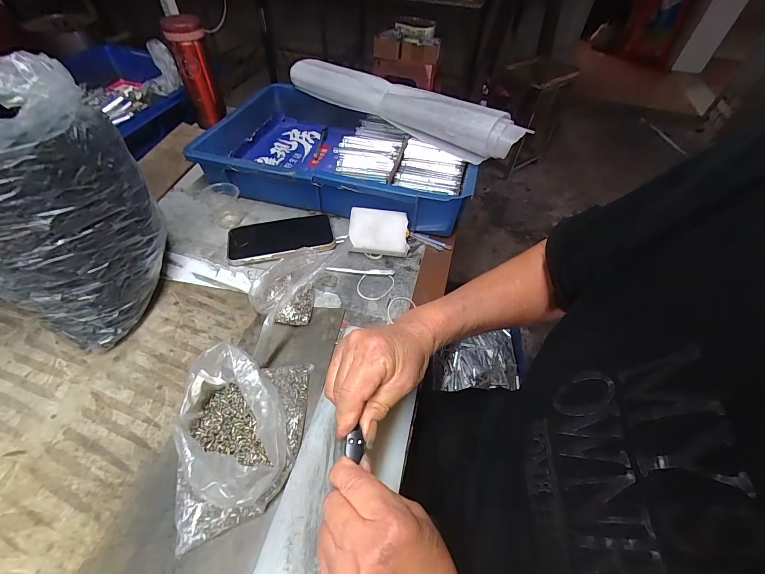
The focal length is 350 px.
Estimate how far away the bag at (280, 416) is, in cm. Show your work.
Edge pixels: (234, 346), (180, 556)
Physical span ≈ 19.0 cm
Span in pixels = sqrt((234 - 180)^2 + (556 - 346)^2) = 217 px
Distance from the camera = focal length * physical span / span in pixels = 350 * 19.0 / 217 = 30.6 cm
